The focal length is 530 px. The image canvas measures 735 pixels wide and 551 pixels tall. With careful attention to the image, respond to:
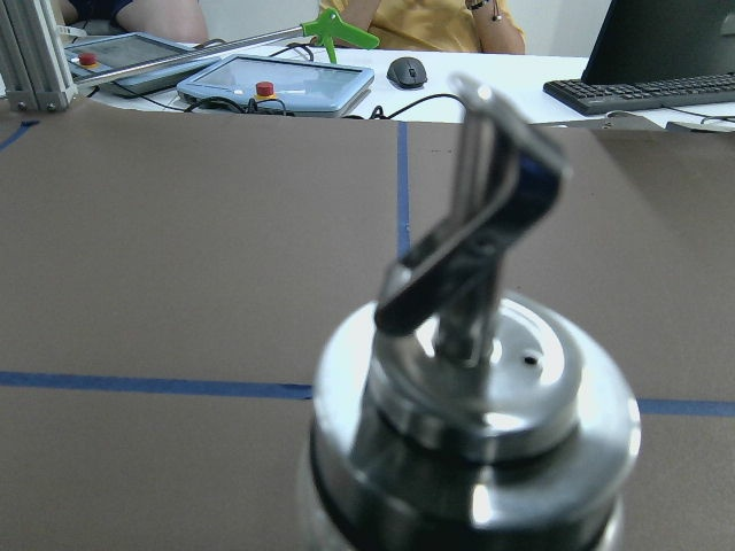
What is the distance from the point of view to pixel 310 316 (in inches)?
13.39

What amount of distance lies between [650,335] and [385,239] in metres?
0.195

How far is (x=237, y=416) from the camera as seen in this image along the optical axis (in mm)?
277

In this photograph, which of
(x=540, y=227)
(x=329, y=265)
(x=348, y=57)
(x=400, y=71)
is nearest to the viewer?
(x=329, y=265)

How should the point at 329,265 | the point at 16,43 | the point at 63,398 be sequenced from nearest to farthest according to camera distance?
the point at 63,398, the point at 329,265, the point at 16,43

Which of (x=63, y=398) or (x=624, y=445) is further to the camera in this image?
(x=63, y=398)

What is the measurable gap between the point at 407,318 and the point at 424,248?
0.011 metres

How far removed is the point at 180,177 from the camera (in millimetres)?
486

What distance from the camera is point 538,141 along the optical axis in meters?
0.065

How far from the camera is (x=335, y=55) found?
104.2cm

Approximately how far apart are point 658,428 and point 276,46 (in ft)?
3.525

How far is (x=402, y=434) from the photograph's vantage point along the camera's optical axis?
7.8cm

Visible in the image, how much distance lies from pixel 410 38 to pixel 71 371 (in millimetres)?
1246

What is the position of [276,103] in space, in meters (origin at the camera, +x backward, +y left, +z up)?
(-0.832, 0.145, 0.266)

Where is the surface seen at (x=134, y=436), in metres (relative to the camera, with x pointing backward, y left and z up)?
(-0.265, 0.117, -0.081)

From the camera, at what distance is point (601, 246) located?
0.416m

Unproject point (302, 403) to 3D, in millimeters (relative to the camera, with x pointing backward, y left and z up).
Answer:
(-285, 36, -70)

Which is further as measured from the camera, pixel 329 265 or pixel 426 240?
pixel 329 265

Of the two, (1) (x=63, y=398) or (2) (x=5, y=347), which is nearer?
(1) (x=63, y=398)

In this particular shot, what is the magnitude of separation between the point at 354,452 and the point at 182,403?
9.04 inches

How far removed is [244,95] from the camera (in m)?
0.859

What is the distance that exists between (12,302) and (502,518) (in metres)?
0.368

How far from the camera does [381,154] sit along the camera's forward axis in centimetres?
53.8
